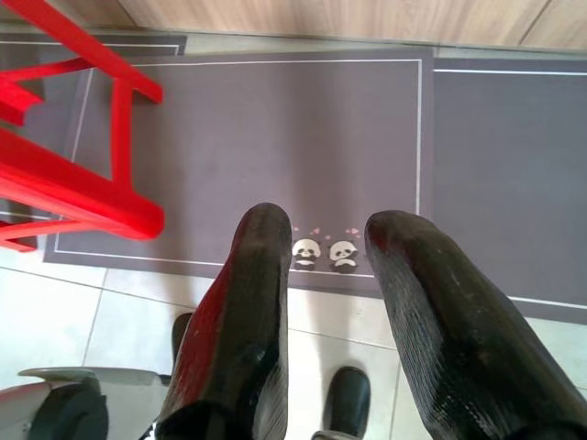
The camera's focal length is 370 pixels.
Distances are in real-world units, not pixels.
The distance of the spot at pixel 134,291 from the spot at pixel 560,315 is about 74 cm.
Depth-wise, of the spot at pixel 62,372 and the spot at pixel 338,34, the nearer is the spot at pixel 62,372.
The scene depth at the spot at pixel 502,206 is 63 cm.
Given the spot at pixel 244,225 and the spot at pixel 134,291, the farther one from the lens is the spot at pixel 134,291.
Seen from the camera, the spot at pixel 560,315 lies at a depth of 59 cm.
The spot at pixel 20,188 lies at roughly 46 cm from the camera.
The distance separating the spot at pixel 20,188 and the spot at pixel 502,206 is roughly 72 cm.
